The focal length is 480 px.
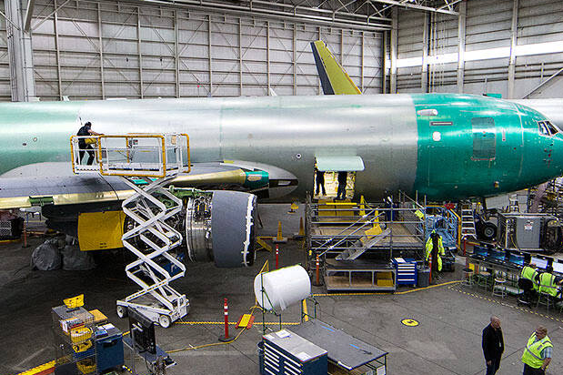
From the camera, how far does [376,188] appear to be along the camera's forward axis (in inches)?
764

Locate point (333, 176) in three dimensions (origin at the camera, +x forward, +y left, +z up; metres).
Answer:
(17.86, -1.86, 0.47)

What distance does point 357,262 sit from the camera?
17.4m

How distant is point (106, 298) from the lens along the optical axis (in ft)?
51.2

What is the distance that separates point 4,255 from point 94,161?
10.1m

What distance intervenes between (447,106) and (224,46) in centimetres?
2994

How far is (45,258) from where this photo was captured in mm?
18235

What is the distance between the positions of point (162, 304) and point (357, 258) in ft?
23.3

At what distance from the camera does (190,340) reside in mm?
12770

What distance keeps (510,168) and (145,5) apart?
107 ft

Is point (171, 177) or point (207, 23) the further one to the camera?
point (207, 23)

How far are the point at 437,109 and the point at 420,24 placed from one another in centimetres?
4102

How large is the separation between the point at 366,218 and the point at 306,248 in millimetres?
4404

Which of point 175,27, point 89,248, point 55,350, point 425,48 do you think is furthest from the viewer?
point 425,48

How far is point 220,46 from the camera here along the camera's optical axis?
44.2m

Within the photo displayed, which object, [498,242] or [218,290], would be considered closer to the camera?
[218,290]

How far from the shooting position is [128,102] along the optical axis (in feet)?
63.8

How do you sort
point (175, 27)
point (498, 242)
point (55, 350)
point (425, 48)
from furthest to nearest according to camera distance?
point (425, 48) → point (175, 27) → point (498, 242) → point (55, 350)

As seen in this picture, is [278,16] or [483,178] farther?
[278,16]

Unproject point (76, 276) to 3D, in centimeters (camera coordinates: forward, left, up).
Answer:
(1792, 780, -331)

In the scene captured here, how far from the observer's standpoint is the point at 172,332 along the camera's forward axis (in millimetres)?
13259

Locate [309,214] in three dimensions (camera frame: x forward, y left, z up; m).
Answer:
(18.76, -1.03, -0.99)

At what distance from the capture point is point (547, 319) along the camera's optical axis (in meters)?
14.4
